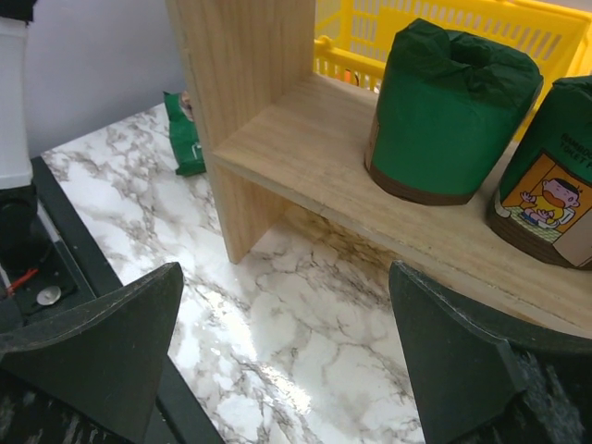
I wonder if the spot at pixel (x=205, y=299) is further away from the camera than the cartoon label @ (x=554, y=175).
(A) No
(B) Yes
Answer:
(B)
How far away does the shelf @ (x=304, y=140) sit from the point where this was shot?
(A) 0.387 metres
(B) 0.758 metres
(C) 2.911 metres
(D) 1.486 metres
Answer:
(A)
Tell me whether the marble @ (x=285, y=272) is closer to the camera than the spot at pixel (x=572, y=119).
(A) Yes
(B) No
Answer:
(B)
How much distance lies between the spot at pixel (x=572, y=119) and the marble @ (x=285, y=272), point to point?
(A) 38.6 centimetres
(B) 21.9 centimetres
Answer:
(A)
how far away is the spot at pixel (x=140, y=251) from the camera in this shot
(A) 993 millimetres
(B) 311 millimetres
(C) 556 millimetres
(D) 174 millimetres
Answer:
(C)
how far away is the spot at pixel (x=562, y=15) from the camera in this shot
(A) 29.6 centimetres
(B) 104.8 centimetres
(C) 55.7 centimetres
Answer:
(C)
